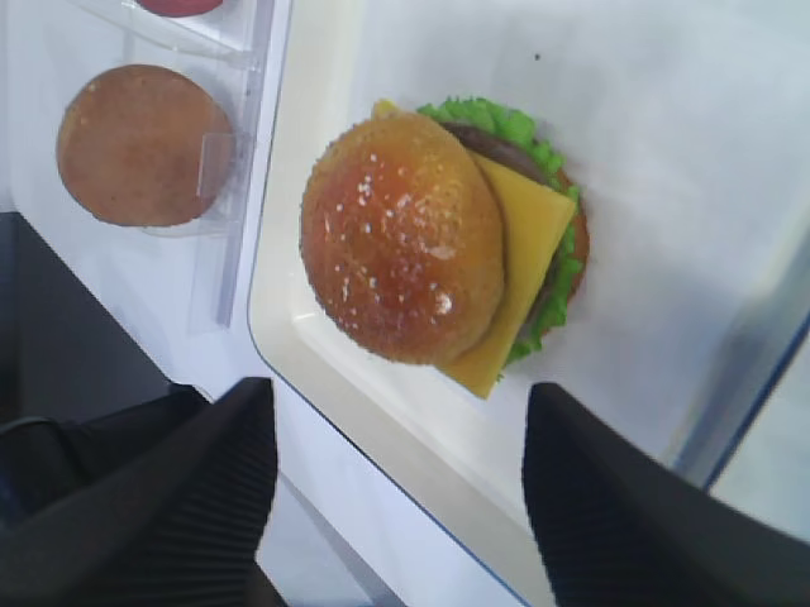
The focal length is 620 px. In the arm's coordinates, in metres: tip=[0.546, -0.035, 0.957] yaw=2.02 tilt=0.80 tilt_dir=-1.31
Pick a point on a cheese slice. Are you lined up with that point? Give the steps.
Cheese slice: at (538, 214)
Going straight down, the gripper lands at: (686, 291)
Gap right in the image: about -0.029 m
Gap up in the image: about 0.029 m
Image right, in the arm's axes = (cos(yaw), sin(yaw)) = (cos(2.02), sin(2.02)) = (-0.434, 0.901)
Image up, in the arm's axes = (-sin(yaw), cos(yaw)) = (-0.901, -0.434)
Move = gap right * image right + gap up * image up = -0.029 * (-0.434, 0.901) + 0.029 * (-0.901, -0.434) = (-0.014, -0.039) m
Target = tip + move = (0.546, -0.035) + (-0.014, -0.039) = (0.532, -0.074) m
Length of the move = sqrt((-0.014)^2 + (-0.039)^2) = 0.041 m
Lined up (within 0.02 m)? 0.041 >= 0.02, so no
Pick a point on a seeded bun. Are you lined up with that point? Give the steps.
Seeded bun: at (403, 224)
Going straight down, the gripper lands at: (686, 291)
Gap right in the image: about -0.060 m
Gap up in the image: about 0.025 m
Image right, in the arm's axes = (cos(yaw), sin(yaw)) = (cos(2.02), sin(2.02)) = (-0.434, 0.901)
Image up, in the arm's axes = (-sin(yaw), cos(yaw)) = (-0.901, -0.434)
Move = gap right * image right + gap up * image up = -0.060 * (-0.434, 0.901) + 0.025 * (-0.901, -0.434) = (0.004, -0.065) m
Target = tip + move = (0.546, -0.035) + (0.004, -0.065) = (0.550, -0.100) m
Length of the move = sqrt(0.004^2 + (-0.065)^2) = 0.065 m
Lined up (within 0.02 m)? 0.065 >= 0.02, so no
